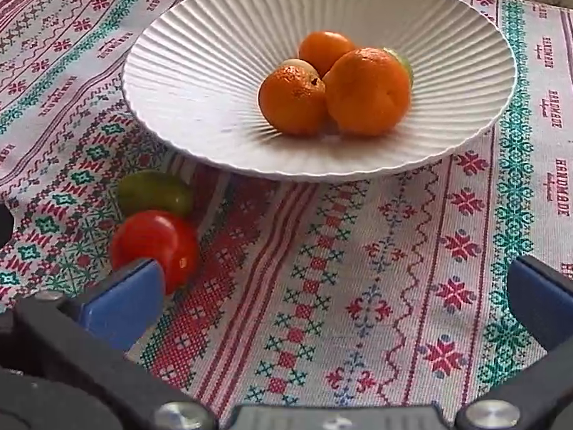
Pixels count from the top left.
- After a horizontal flip of the picture, which one should I tell a viewer is the leftmost, the larger orange seen at 369,83 or the red tomato seen at 163,238?
= the larger orange
- To tow the red tomato seen at 163,238 farther from the larger orange seen at 369,83, which way should the robot drag it, right or left?
= left
- If this image were projected onto a see-through screen, is the white ribbed bowl seen at 195,70 on the right or left for viewers on the projector's side?
= left
- In image coordinates where y increases downward, which object has the smaller y value: the red tomato seen at 163,238 or the larger orange seen at 369,83?
= the larger orange
- If you stood in front of the camera looking at it, would the green fruit seen at 147,189 be on your right?
= yes
